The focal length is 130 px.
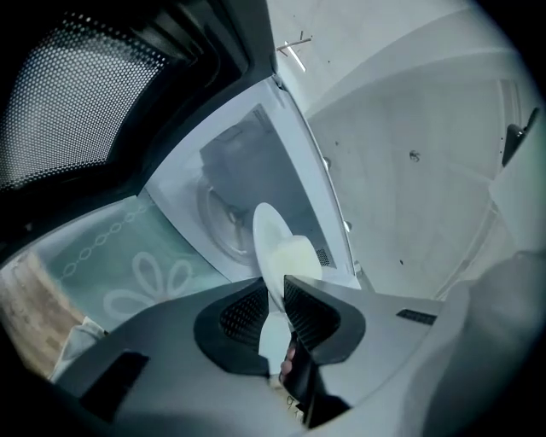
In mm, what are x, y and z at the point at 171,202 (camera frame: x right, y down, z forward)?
(-156, -20, 164)

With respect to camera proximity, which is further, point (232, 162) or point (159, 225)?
point (232, 162)

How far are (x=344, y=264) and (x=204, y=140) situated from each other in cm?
28.6

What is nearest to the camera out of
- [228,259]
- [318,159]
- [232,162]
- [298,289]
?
[298,289]

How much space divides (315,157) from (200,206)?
0.651ft

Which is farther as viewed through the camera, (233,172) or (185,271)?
(233,172)

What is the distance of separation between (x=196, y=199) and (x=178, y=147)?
106 millimetres

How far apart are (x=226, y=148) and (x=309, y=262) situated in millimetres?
342

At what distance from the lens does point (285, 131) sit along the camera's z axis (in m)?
0.118

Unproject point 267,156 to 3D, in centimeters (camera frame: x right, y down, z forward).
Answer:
(-2.3, -18.3, 37.4)

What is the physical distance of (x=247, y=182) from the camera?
40.9 centimetres

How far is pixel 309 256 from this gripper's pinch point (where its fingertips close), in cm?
4.2

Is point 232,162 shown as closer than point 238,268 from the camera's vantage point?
No

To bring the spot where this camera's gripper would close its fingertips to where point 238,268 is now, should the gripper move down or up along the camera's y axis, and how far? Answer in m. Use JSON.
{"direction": "down", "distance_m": 0.051}

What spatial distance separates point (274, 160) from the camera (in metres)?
0.379

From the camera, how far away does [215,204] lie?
0.258 metres

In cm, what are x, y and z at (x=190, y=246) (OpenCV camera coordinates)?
(-15.7, 5.6, 21.2)

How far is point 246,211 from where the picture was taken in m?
0.386

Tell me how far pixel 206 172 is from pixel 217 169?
0.195ft

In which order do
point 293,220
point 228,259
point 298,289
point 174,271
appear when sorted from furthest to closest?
point 293,220 → point 228,259 → point 174,271 → point 298,289

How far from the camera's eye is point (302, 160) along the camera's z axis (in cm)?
13.2

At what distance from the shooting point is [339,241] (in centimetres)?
18.6

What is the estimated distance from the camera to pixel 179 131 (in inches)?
3.93

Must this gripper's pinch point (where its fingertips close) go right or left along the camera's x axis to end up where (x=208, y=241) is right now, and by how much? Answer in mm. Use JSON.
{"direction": "left", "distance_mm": 120}

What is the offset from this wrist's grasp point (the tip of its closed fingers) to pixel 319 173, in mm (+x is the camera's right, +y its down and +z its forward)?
(42, -102, 28)

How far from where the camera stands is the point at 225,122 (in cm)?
11.6

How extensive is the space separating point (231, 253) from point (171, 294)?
0.406ft
